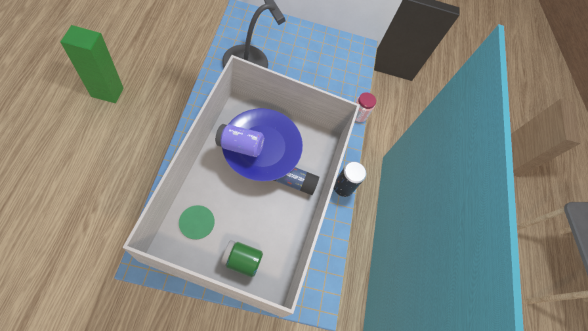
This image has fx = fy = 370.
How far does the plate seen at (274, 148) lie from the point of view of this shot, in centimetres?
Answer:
108.9 cm.
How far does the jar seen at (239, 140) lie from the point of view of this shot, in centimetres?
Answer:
98.8 cm.
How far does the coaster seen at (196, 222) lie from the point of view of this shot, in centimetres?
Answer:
102.3 cm.
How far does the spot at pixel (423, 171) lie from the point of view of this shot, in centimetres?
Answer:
158.9 cm.
